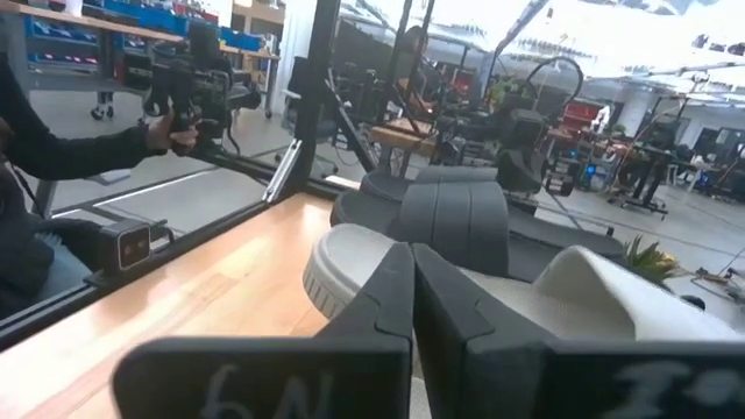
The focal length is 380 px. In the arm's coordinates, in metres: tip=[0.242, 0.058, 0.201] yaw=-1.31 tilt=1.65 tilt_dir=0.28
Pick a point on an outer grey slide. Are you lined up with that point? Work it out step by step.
Outer grey slide: pixel (348, 274)
Spot straight below the gripper: below the picture
Error right in the picture ≈ -0.014 m
Error up in the picture ≈ 0.056 m
Picture right, in the arm's axes = (cos(yaw), sin(yaw)) = (cos(-1.31), sin(-1.31)) = (0.258, -0.966)
Picture up, in the arm's axes = (-sin(yaw), cos(yaw)) = (0.966, 0.258)
Move = error right · picture right + error up · picture up = -0.014 · (0.258, -0.966) + 0.056 · (0.966, 0.258) = (0.050, 0.028) m
Target = tip + move = (0.242, 0.058) + (0.050, 0.028) = (0.292, 0.086) m
Distance to move = √(0.050² + 0.028²) = 0.057 m
Lined up (within 0.02 m)? 0.057 ≥ 0.02, so no
